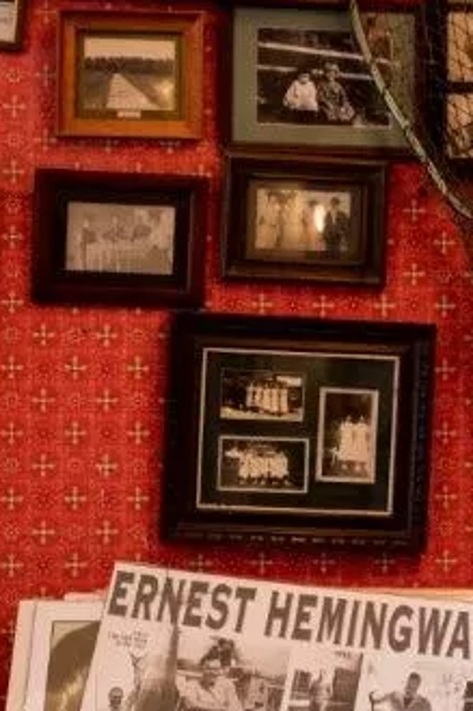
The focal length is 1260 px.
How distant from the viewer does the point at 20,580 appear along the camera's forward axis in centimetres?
218

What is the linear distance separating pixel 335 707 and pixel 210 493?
1.40ft

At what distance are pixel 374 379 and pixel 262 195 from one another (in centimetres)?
38

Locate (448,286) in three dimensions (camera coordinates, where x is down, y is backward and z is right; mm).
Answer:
(-124, -2295, 383)

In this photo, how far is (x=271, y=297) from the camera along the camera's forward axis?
228 cm

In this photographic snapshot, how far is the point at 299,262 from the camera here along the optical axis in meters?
2.25

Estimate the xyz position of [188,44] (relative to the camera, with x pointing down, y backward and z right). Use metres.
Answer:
(-0.56, -2.27, -0.09)

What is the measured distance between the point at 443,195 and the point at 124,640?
34.7 inches

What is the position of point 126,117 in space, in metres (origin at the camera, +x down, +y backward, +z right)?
(-0.42, -2.24, -0.20)

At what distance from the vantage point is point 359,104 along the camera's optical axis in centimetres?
229

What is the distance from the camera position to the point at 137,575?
2.05m

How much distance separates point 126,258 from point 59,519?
18.8 inches

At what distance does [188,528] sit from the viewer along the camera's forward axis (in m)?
2.18

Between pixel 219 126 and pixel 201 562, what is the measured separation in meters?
0.78

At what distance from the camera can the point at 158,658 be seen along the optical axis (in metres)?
2.02

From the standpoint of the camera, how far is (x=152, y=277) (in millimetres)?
2235

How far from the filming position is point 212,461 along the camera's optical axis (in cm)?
220

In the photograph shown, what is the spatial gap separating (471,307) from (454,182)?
0.74ft
